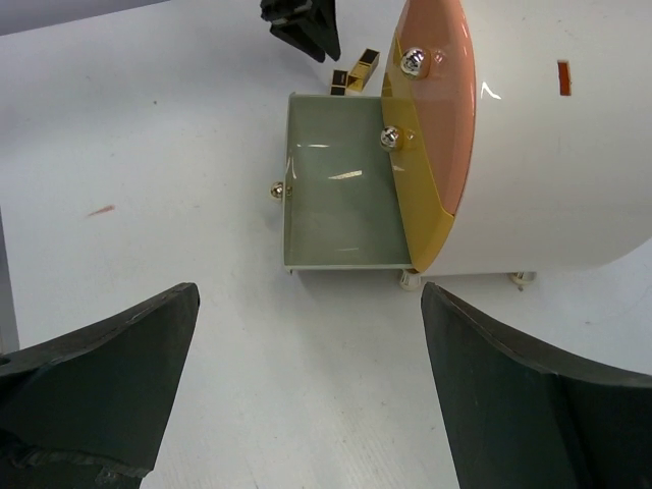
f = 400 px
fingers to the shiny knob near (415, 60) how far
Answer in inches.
8.3 inches.
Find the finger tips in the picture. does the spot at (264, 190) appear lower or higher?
Higher.
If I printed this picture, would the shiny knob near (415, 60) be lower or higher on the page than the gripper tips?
Higher.
